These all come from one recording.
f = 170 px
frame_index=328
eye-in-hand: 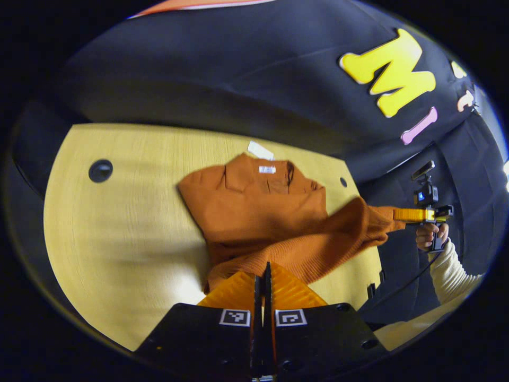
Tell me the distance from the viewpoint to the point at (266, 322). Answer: 6.2 cm.
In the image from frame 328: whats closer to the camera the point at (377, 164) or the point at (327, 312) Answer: The point at (327, 312).
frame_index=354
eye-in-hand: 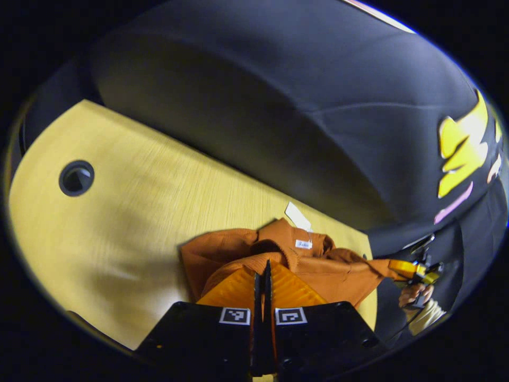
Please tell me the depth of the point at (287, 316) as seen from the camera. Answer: 6.0 cm.
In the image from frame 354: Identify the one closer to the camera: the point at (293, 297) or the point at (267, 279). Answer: The point at (293, 297).
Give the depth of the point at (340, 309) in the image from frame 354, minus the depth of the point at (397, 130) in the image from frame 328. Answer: -36.1 cm.
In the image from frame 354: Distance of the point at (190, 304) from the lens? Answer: 6.7 cm.
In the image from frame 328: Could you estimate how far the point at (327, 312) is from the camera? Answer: 5.8 cm.
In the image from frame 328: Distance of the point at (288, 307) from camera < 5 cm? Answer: Nope.
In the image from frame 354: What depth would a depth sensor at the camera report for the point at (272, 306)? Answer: 7.6 cm.
